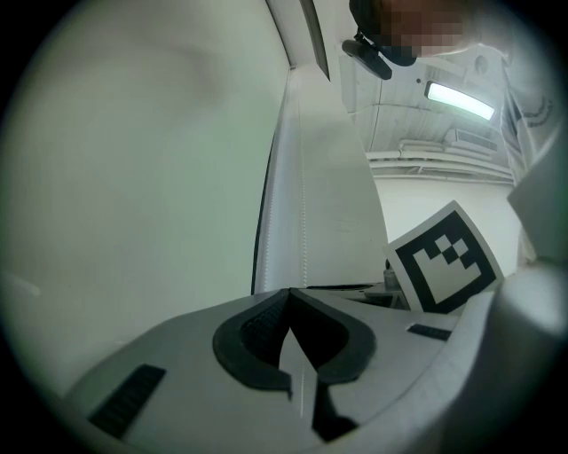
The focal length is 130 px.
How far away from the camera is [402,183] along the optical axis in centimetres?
158.4

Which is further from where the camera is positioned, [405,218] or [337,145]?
[405,218]

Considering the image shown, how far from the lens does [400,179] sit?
161.2 centimetres

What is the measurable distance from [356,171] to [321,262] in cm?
18.5

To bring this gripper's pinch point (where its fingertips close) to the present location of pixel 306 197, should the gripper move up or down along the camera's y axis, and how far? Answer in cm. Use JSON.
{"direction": "up", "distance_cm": 10.7}

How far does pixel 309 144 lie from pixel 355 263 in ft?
0.93

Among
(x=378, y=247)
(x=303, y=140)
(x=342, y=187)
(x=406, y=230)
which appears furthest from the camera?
(x=406, y=230)

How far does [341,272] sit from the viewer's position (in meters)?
0.19

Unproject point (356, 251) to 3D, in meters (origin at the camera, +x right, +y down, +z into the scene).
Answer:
(0.110, 0.041, 0.191)

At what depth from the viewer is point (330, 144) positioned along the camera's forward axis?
0.27 m

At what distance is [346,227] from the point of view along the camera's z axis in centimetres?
20.7

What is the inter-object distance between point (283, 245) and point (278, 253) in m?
0.02

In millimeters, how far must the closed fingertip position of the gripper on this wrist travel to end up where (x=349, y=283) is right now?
118

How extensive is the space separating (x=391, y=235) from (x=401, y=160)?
1.00 meters

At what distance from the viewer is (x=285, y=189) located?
0.28m

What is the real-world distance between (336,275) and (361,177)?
0.18m

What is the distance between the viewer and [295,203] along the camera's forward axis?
0.26m

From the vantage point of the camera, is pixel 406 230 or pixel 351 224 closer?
pixel 351 224

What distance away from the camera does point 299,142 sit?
1.005ft

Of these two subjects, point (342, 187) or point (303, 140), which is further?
point (303, 140)

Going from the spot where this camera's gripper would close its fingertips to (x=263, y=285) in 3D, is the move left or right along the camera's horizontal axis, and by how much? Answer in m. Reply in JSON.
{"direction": "left", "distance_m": 0.046}

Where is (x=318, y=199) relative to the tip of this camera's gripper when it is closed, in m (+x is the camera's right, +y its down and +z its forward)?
(0.053, -0.102, 0.130)

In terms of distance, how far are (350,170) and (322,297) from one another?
242 millimetres

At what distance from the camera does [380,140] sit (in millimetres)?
1449

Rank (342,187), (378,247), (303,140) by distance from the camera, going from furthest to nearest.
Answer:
1. (303,140)
2. (342,187)
3. (378,247)

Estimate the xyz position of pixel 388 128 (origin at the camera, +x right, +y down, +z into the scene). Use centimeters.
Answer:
(133.2, -125.8, 124.2)

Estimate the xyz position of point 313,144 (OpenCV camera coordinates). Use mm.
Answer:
(68, -192, 288)
